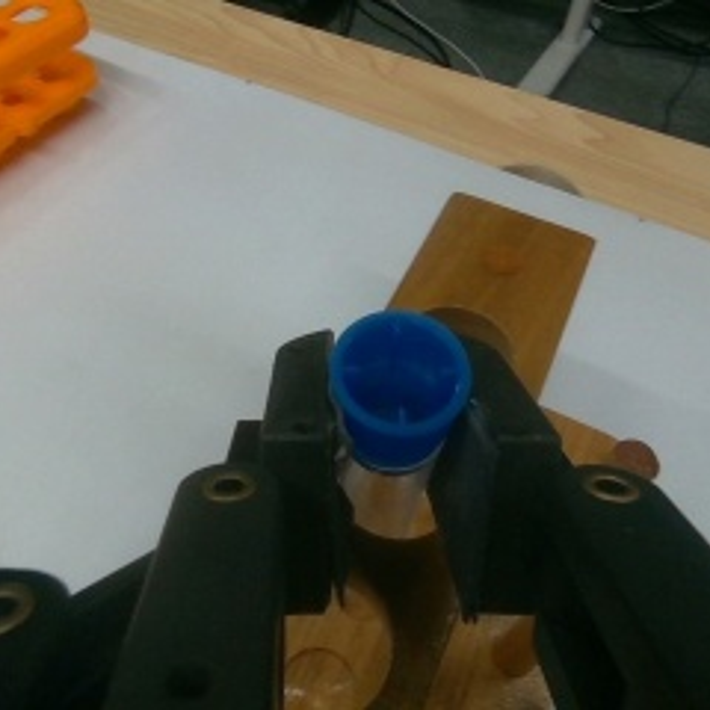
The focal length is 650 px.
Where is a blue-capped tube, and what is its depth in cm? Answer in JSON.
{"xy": [397, 383], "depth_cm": 9.4}
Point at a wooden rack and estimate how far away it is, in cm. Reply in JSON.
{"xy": [492, 258], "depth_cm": 14.1}
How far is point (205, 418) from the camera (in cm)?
21.5
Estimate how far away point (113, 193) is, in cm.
28.0
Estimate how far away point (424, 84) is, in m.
0.366
